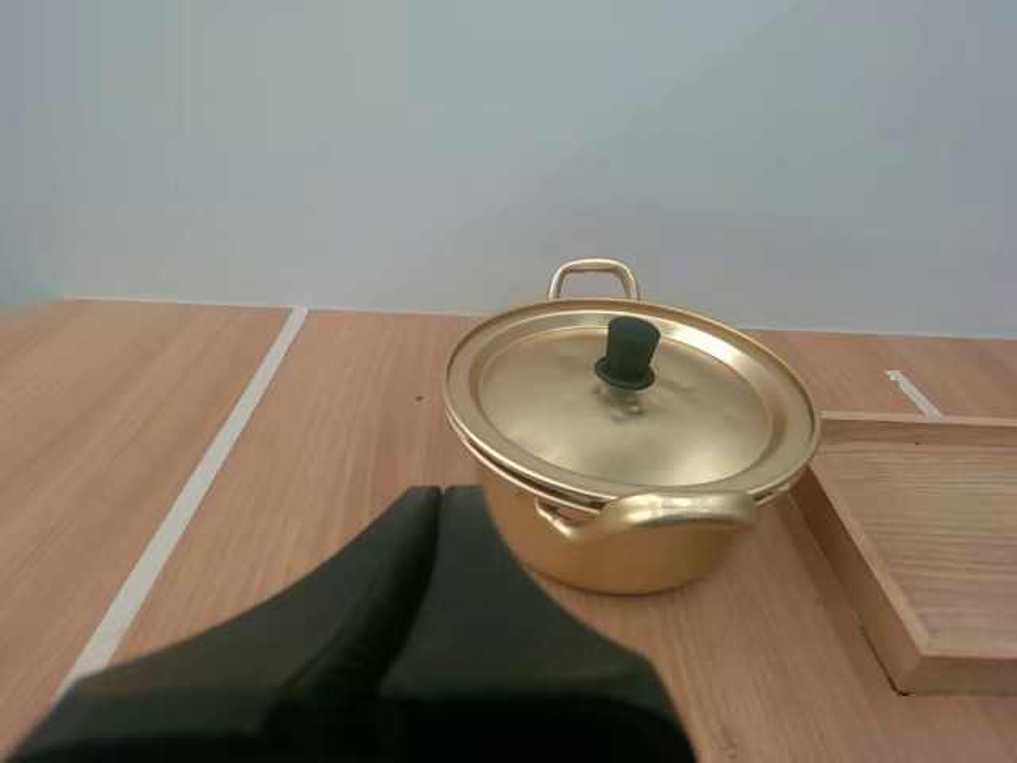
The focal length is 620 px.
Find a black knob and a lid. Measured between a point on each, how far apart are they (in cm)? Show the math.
Black knob: at (633, 337), depth ≈ 27.0 cm
Lid: at (606, 398), depth ≈ 27.4 cm
Gap across the image ≈ 2.9 cm
Depth gap = 27.4 − 27.0 = 0.4 cm
Total distance = √(gap across the image² + depth gap²) = √(2.9² + 0.4²) = 2.9 cm
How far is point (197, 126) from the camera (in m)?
0.420
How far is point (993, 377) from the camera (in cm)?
46.1
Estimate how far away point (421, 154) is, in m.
0.430
